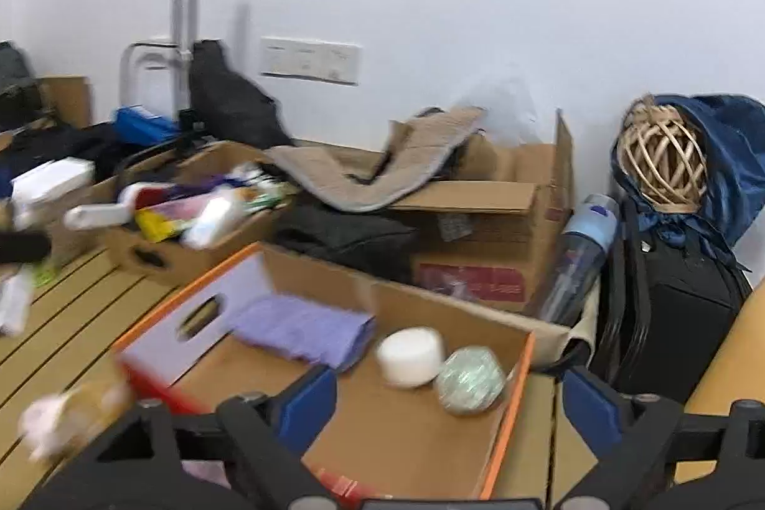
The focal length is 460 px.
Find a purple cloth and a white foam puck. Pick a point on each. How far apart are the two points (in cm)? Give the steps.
Purple cloth: pixel (304, 329), depth ≈ 44.3 cm
White foam puck: pixel (410, 355), depth ≈ 43.3 cm
Difference across the image ≈ 11.0 cm
Depth difference = 44.3 − 43.3 = 1.0 cm
Distance = √(difference across the image² + depth difference²) = √(11.0² + 1.0²) = 11.0 cm
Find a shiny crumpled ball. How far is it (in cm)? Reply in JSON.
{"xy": [470, 379], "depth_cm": 39.8}
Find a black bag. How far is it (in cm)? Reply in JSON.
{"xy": [675, 307], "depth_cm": 63.0}
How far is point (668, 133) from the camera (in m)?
0.729
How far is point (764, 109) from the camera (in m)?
0.652
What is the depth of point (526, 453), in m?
0.397
